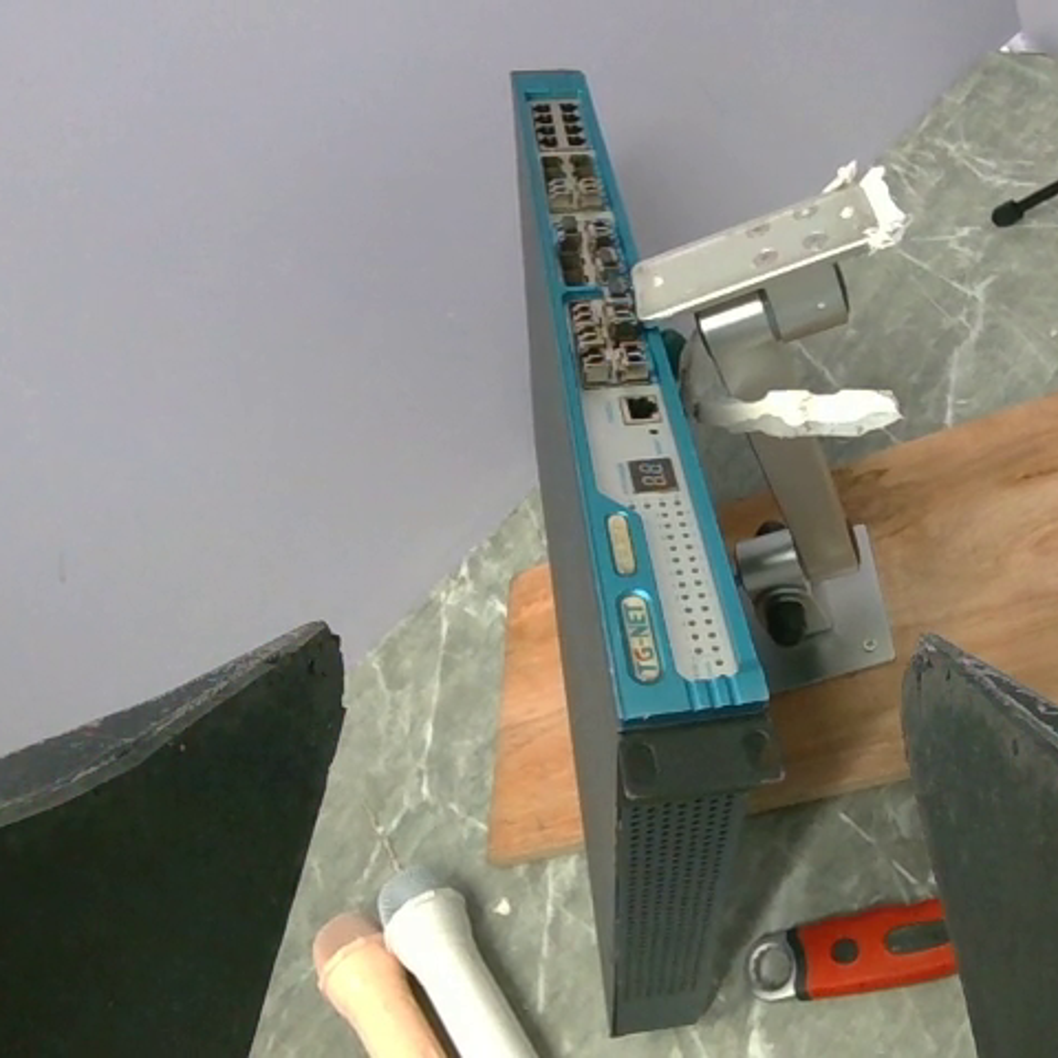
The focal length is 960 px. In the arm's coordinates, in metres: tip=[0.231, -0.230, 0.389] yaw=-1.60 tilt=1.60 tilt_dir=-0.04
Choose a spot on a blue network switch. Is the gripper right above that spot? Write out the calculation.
Blue network switch: pixel (633, 596)
Where the gripper would land: below the image
Offset right in the image ≈ -0.047 m
Offset up in the image ≈ 0.089 m
Image right, in the arm's axes = (cos(yaw), sin(yaw)) = (cos(-1.60), sin(-1.60)) = (-0.029, -1.000)
Image up, in the arm's axes = (-sin(yaw), cos(yaw)) = (1.000, -0.029)
Move = offset right × image right + offset up × image up = -0.047 × (-0.029, -1.000) + 0.089 × (1.000, -0.029) = (0.090, 0.044) m
Goal = tip + move = (0.231, -0.230) + (0.090, 0.044) = (0.321, -0.186) m
Distance to move = √(0.090² + 0.044²) = 0.100 m
Lined up (within 0.02 m)? 0.100 ≥ 0.02, so no
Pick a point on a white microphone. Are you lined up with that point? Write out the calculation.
White microphone: pixel (446, 970)
Where the gripper would land: below the image
Offset right in the image ≈ -0.280 m
Offset up in the image ≈ 0.072 m
Image right, in the arm's axes = (cos(yaw), sin(yaw)) = (cos(-1.60), sin(-1.60)) = (-0.029, -1.000)
Image up, in the arm's axes = (-sin(yaw), cos(yaw)) = (1.000, -0.029)
Move = offset right × image right + offset up × image up = -0.280 × (-0.029, -1.000) + 0.072 × (1.000, -0.029) = (0.080, 0.278) m
Goal = tip + move = (0.231, -0.230) + (0.080, 0.278) = (0.311, 0.048) m
Distance to move = √(0.080² + 0.278²) = 0.289 m
Lined up (within 0.02 m)? 0.289 ≥ 0.02, so no
